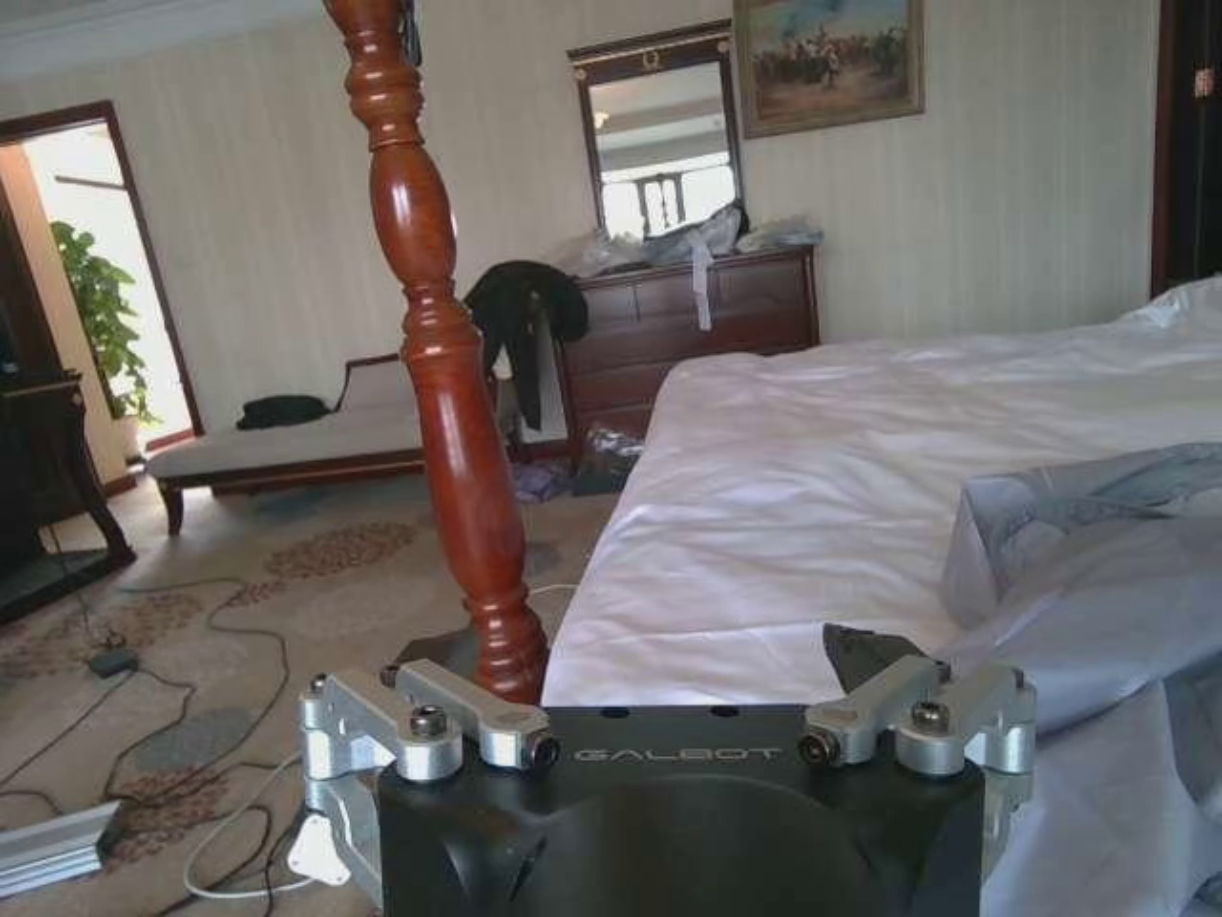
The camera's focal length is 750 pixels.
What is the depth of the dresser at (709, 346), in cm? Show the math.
True span ≈ 114.6 cm
Edges: (560, 370), (818, 329)
Span in the image = √((818 − 560)² + (370 − 329)²) = 261 px
Distance from the camera = focal length × true span / span in the image = 750 × 114.6 / 261 = 329.3 cm
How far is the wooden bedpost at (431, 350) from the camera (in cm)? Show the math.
True span ≈ 8.2 cm
Edges: (403, 357), (480, 339)
Span in the image = √((480 − 403)² + (357 − 339)²) = 79 px
Distance from the camera = focal length × true span / span in the image = 750 × 8.2 / 79 = 77.8 cm
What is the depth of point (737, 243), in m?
3.280
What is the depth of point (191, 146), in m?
3.826
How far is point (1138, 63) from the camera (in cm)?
325.1
